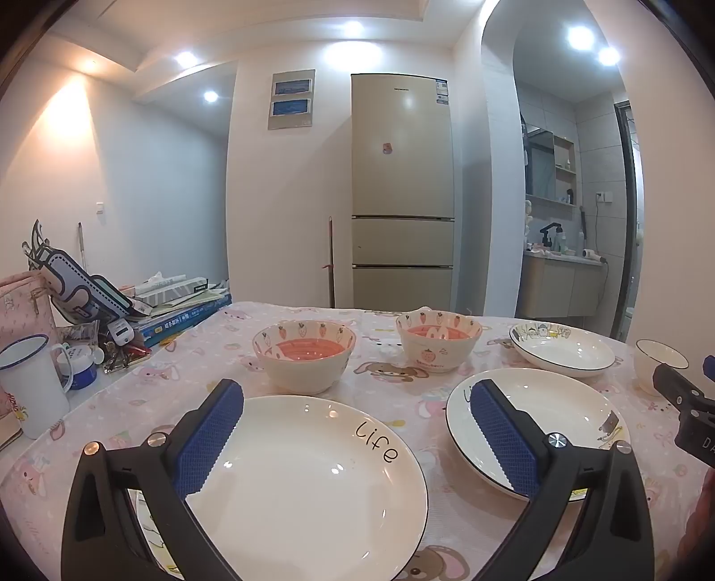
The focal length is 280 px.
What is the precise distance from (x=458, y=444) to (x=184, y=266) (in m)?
3.52

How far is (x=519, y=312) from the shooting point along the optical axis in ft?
5.25

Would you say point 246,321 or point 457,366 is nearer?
point 457,366

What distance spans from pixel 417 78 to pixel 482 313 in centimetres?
139.4

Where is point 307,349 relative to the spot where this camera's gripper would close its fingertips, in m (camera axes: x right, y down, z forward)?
(-0.067, 0.030, 0.232)

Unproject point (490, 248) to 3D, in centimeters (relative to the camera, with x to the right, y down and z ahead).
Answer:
(75.4, -29.8, 139.8)

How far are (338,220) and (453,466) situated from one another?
4.951 ft

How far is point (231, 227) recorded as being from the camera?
178.5 cm

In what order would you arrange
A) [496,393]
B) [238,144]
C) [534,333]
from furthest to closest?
[238,144]
[534,333]
[496,393]

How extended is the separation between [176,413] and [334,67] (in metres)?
2.20

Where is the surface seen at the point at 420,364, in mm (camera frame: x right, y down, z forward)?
(83, 83, 348)

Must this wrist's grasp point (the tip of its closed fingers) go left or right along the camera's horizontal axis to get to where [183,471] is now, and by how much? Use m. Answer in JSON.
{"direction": "left", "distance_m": 0.049}

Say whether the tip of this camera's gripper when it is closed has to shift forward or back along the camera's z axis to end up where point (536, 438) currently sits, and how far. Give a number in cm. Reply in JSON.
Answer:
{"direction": "back", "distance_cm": 6.7}

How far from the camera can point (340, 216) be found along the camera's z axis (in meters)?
1.58

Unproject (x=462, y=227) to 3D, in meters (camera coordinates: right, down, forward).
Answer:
(0.744, -0.523, 1.785)

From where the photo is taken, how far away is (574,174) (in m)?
1.59

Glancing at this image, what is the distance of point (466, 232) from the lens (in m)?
1.72

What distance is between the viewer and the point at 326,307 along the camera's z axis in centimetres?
186.3

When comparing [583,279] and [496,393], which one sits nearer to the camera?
[496,393]

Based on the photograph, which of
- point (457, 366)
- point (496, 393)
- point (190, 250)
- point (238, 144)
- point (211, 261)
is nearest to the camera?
point (496, 393)

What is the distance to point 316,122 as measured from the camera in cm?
158.8

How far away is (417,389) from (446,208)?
1184mm

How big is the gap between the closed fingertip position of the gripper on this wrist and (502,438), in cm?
7.5

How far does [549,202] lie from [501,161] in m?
0.83

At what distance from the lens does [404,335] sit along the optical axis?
34.8 centimetres

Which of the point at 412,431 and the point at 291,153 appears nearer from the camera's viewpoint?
the point at 412,431

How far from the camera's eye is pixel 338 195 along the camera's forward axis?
1.72 m
